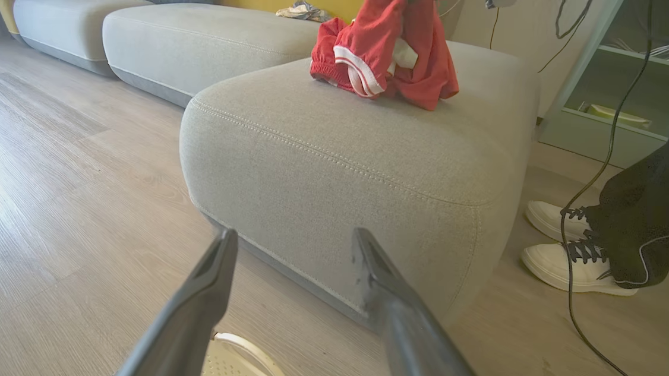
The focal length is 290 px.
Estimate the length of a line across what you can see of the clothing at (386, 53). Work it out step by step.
True span ~ 21.3 cm
Edge pixels: (311, 53), (450, 53)
Apparent span = 450 - 311 = 139 px
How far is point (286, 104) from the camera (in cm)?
46.6
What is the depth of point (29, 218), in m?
0.721
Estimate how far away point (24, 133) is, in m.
1.045
